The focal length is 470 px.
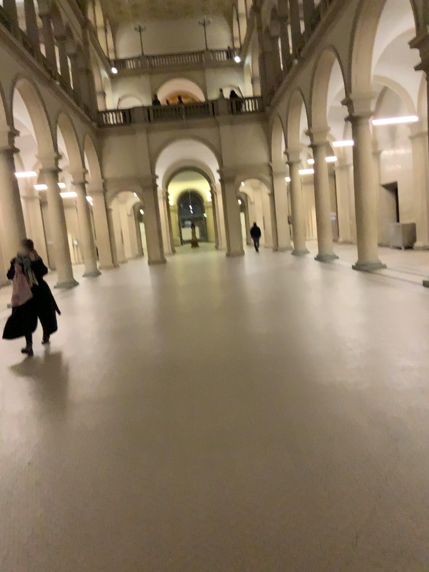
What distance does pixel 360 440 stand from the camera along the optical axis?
3369 mm

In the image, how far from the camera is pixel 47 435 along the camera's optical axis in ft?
13.0

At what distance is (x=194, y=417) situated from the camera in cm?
404

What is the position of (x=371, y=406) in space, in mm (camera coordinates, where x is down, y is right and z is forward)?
(1051, 1303, 3932)

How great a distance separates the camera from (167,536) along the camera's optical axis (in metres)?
2.50

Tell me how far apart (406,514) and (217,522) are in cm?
101

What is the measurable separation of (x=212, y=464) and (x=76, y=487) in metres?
0.90

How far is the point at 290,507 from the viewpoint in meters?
2.66

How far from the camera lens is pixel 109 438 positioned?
3797 millimetres

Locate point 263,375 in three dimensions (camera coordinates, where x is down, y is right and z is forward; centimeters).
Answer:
(100, 53, 497)

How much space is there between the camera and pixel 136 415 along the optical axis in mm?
4215

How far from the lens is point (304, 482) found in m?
2.89

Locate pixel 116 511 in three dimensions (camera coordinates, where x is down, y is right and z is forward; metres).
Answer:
(1.35, -0.57, 2.77)

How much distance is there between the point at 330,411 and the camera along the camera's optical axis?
12.8 ft
